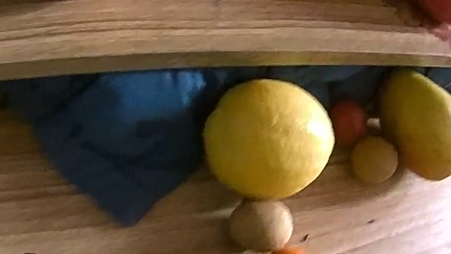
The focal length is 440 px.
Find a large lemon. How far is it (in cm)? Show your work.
Position in the image: (268, 135)
Edges: (217, 105), (319, 173)
Size in the image = √((319 - 217)² + (173 - 105)²) = 123 px
Real size ≈ 5.7 cm
Depth = focal length · real size / size in the image = 440 · 5.7 / 123 = 20.4 cm
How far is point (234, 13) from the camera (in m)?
0.184
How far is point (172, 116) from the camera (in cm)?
19.3
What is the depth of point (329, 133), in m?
0.199
